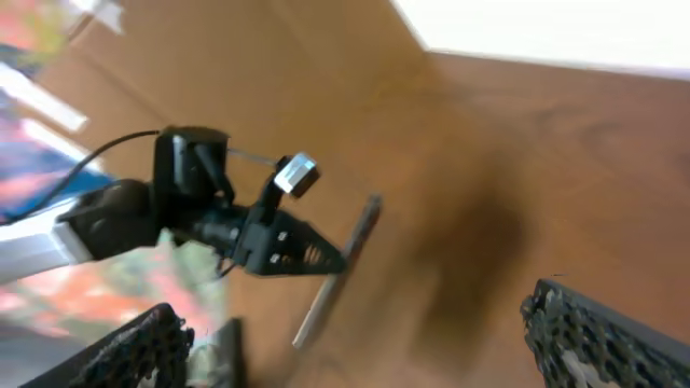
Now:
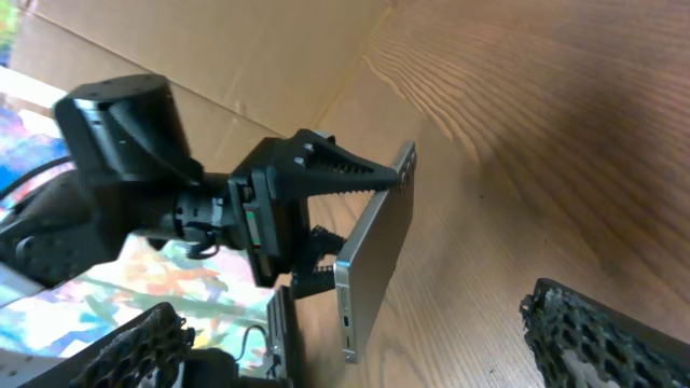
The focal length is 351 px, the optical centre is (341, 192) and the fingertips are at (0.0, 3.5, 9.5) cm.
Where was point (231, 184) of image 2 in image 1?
[250, 213]
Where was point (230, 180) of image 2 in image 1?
[251, 210]
